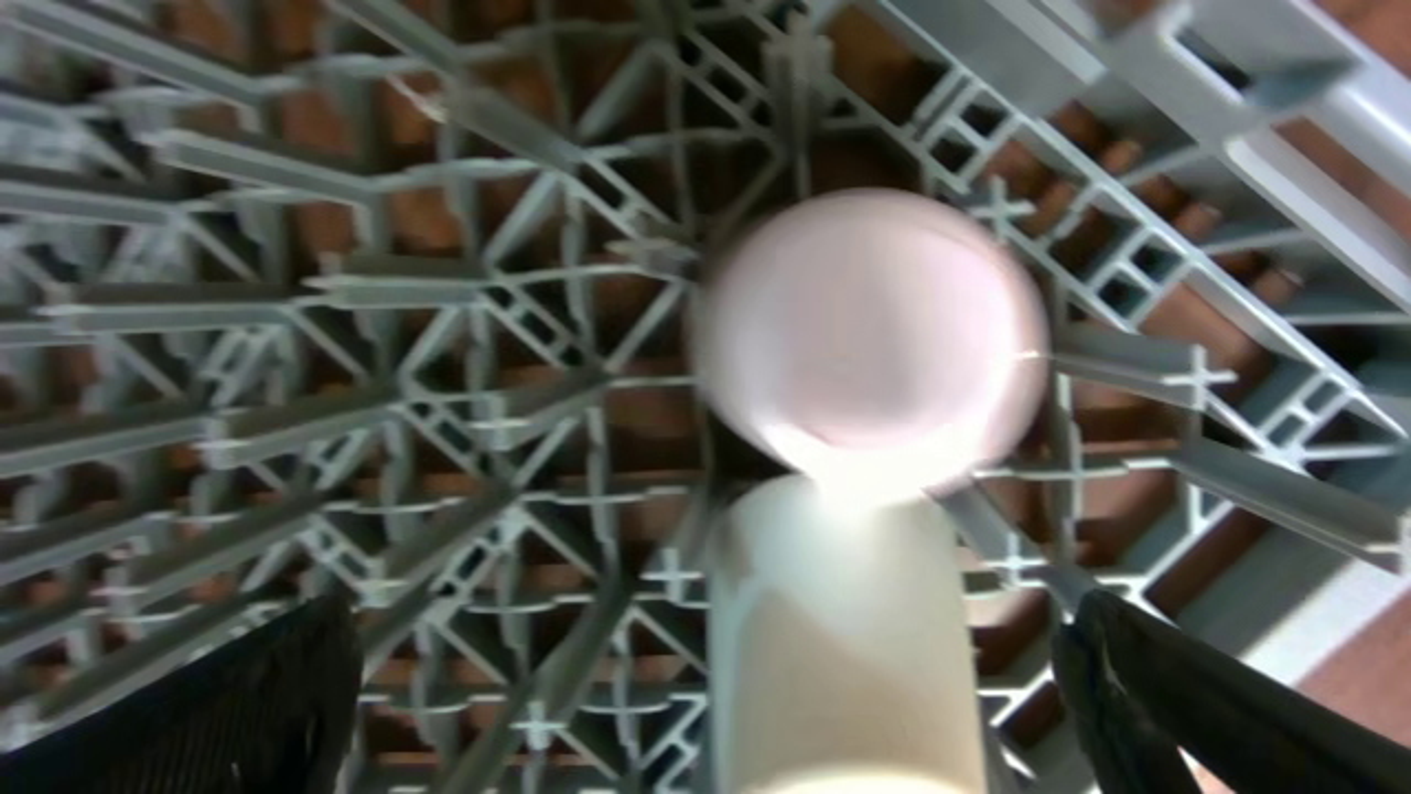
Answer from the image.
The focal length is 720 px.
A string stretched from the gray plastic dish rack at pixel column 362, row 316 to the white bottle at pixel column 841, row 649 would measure 8 inches.
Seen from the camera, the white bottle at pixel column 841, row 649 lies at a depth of 6 inches.
